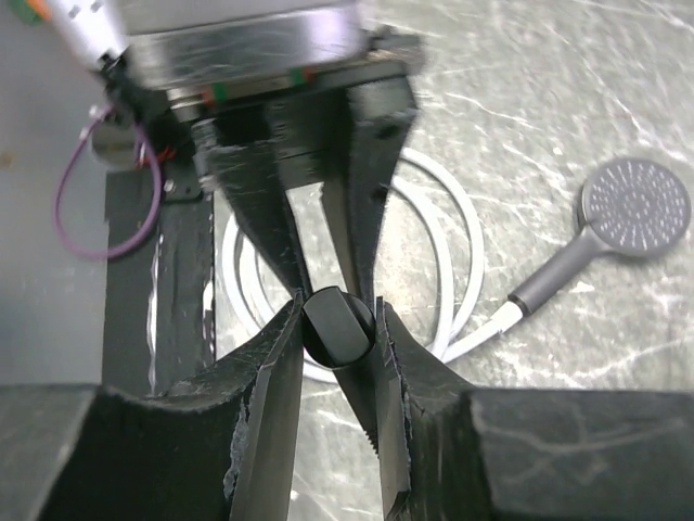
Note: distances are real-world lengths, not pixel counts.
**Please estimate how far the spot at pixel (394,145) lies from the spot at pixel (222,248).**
About 39.1 cm apart.

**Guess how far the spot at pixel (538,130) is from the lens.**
Depth: 54.8 cm.

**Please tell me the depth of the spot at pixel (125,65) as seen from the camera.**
The camera is 39.0 cm from the spot at pixel (125,65).

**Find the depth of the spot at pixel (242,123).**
The spot at pixel (242,123) sits about 12.0 cm away.

